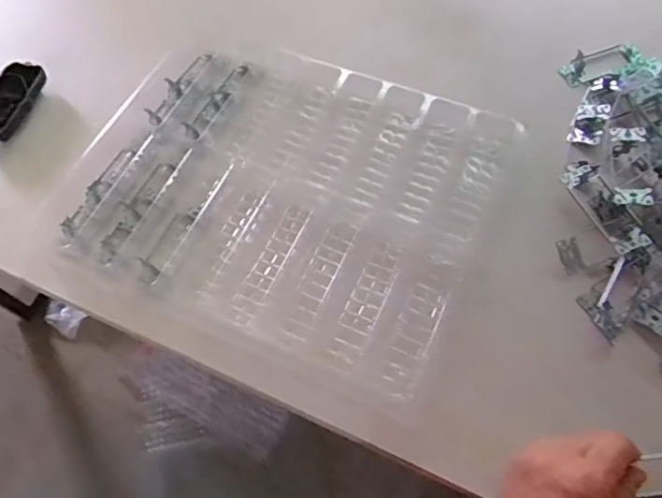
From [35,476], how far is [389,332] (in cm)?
105.2

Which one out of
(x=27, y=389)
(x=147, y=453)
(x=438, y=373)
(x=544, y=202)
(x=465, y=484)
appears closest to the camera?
(x=465, y=484)

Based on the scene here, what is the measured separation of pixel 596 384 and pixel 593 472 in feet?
0.371

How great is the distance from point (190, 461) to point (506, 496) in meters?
0.848

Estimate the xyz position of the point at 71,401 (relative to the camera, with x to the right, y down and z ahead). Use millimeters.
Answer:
(-594, 348, 1202)

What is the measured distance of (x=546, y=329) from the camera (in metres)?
0.482

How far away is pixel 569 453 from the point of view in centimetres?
38.5

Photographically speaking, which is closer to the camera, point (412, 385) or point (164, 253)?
point (412, 385)

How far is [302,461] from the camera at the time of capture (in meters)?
1.059

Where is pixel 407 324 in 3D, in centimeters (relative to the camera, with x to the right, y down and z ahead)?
(7.2, 7.1, 49.5)

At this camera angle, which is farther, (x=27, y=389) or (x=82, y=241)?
(x=27, y=389)

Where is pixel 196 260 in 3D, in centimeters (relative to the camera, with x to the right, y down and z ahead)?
(-13.7, 1.2, 53.4)

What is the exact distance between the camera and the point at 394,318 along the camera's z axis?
0.498m

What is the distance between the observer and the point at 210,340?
1.624 ft

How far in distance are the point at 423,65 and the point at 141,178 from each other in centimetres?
50.4

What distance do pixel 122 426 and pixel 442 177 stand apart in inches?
37.67

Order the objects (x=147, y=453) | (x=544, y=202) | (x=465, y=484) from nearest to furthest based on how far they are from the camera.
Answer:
(x=465, y=484)
(x=544, y=202)
(x=147, y=453)

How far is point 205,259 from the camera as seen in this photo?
0.536m

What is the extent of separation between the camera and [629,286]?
48.2 cm

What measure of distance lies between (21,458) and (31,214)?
2.879 feet

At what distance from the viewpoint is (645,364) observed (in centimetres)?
45.9

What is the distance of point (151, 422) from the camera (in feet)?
3.728

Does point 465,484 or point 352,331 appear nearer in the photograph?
point 465,484
